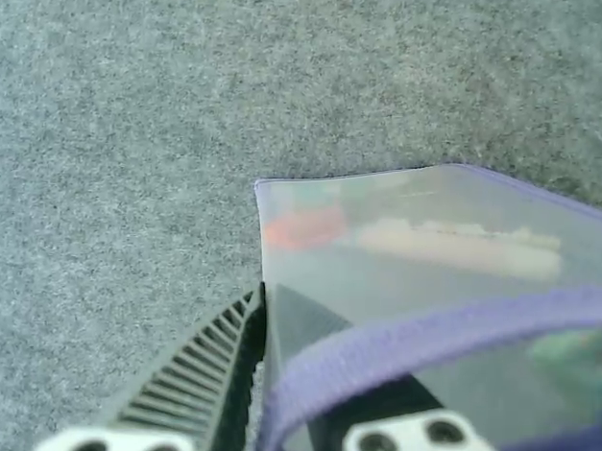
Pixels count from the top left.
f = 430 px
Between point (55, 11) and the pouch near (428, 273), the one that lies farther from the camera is point (55, 11).
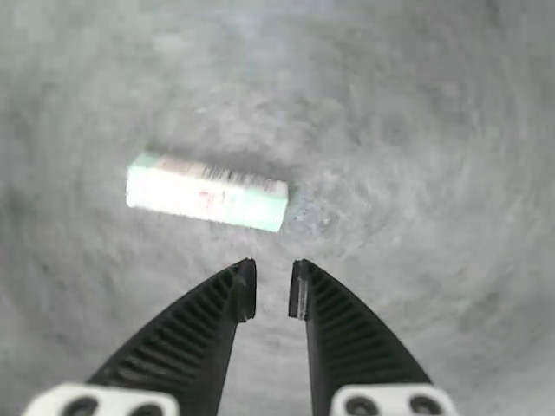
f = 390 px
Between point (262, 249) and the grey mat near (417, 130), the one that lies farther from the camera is point (262, 249).
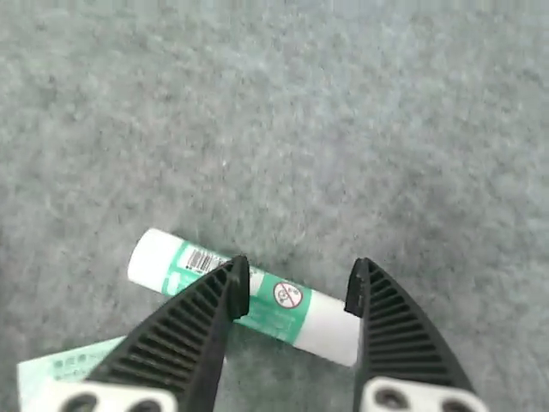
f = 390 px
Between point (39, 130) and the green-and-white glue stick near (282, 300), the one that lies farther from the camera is point (39, 130).
